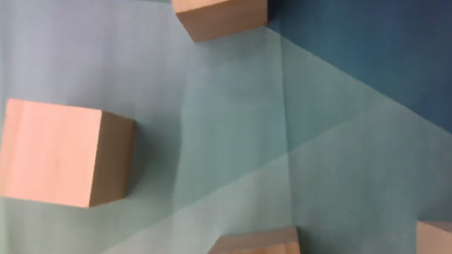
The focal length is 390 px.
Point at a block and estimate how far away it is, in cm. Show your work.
Pixel: (67, 143)
Endpoints: (58, 203), (71, 106)
Apparent size = √((71 - 58)² + (203 - 106)²) = 98 px
True size ≈ 5.9 cm
Depth = focal length × true size / apparent size = 390 × 5.9 / 98 = 23.5 cm
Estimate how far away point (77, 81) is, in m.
0.301
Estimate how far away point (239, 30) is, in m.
0.296
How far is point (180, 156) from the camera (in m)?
0.299
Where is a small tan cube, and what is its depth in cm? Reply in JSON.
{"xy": [214, 18], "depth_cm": 26.4}
